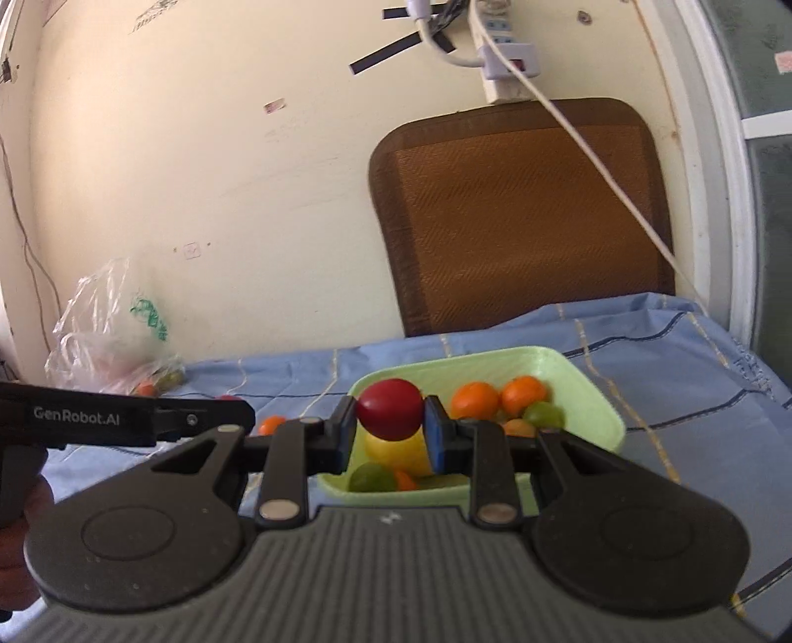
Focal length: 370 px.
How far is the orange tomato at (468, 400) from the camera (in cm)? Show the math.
True size ≈ 3.8 cm
Edges: (451, 400), (499, 400)
Apparent size = 499 − 451 = 48 px
Depth = focal length × true size ÷ apparent size = 370 × 3.8 ÷ 48 = 29.3 cm
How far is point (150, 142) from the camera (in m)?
0.500
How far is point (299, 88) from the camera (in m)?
0.438
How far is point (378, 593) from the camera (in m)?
0.038
